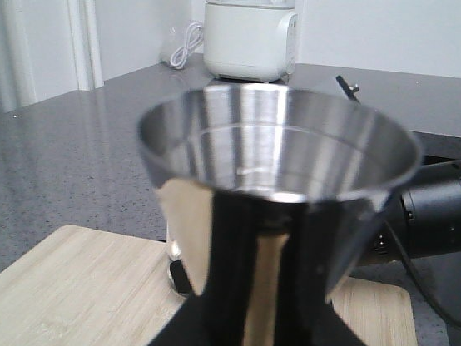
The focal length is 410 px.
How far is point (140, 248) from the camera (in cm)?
31.8
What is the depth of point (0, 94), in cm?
66.8
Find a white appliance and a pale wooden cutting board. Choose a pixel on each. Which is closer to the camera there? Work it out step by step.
White appliance: at (249, 33), depth ≈ 91.0 cm
Pale wooden cutting board: at (81, 303), depth ≈ 26.1 cm
Compare the depths: 26.1 < 91.0
Closer: pale wooden cutting board
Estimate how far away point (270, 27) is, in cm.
90.2
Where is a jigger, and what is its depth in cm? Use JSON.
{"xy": [276, 179], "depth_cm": 11.8}
